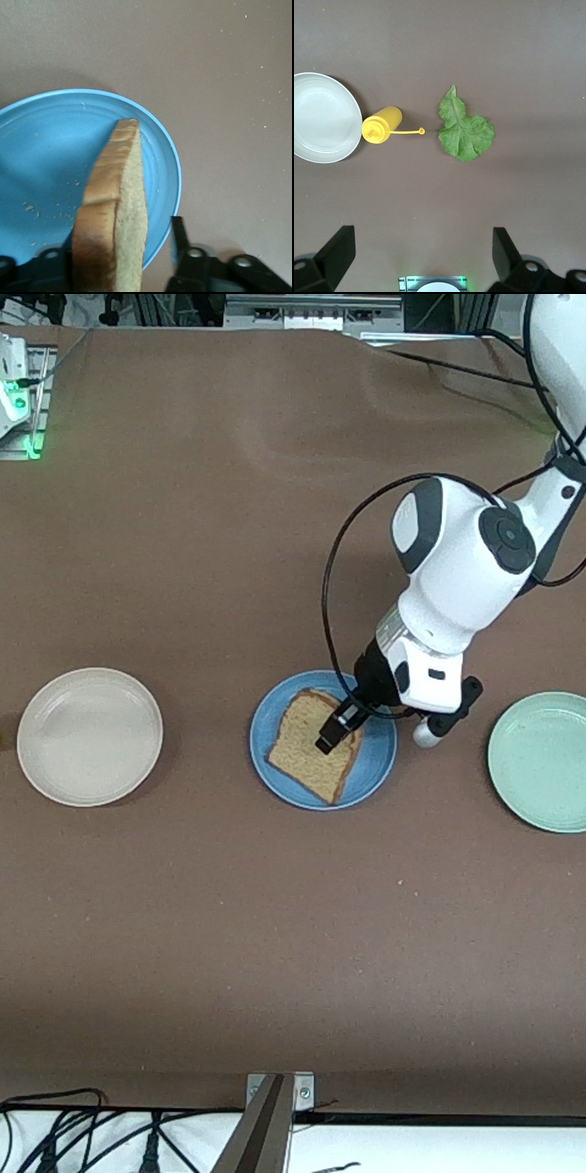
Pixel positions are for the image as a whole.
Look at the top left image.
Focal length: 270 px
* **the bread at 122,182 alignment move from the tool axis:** left 3 millimeters, then up 38 millimeters
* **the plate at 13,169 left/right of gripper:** left
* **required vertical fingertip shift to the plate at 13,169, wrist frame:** up 31 millimeters
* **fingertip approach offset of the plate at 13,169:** 32 millimeters
